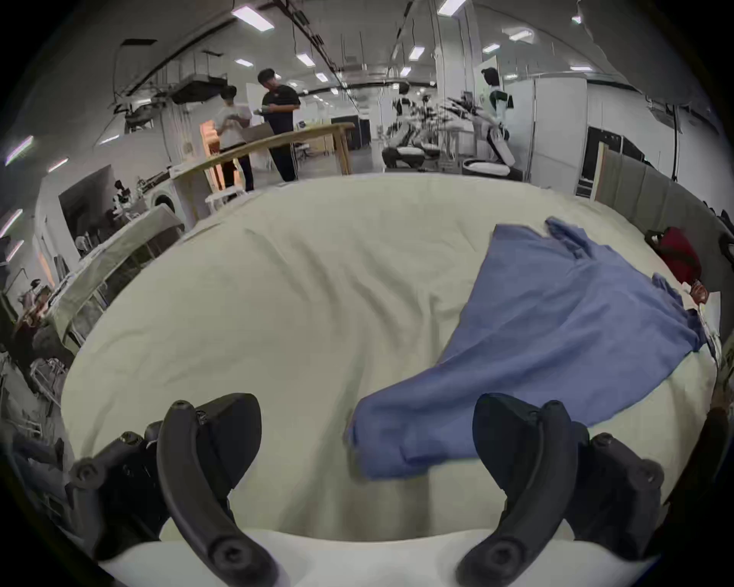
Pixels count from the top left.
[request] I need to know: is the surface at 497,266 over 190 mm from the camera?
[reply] yes
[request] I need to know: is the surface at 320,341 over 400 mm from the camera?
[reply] no
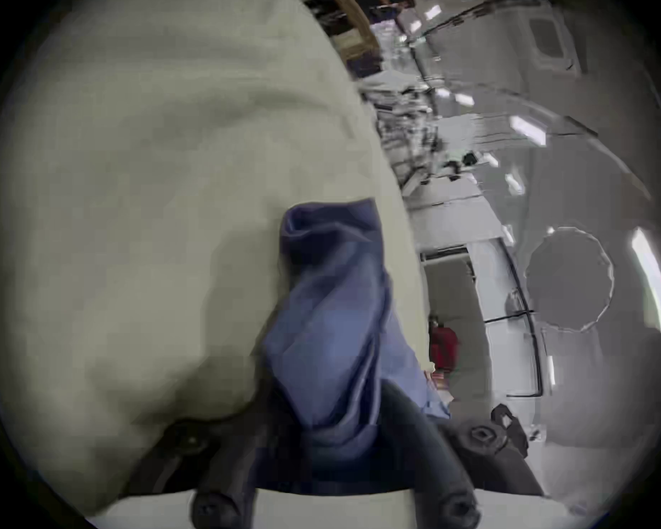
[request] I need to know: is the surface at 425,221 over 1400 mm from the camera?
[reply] yes
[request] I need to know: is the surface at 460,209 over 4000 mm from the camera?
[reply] no
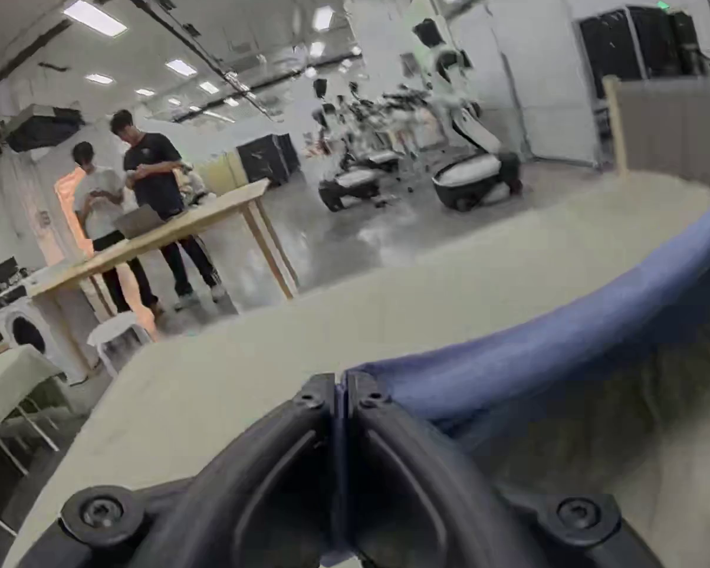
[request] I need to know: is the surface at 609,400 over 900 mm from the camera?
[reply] no
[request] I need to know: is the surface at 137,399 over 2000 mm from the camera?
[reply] no
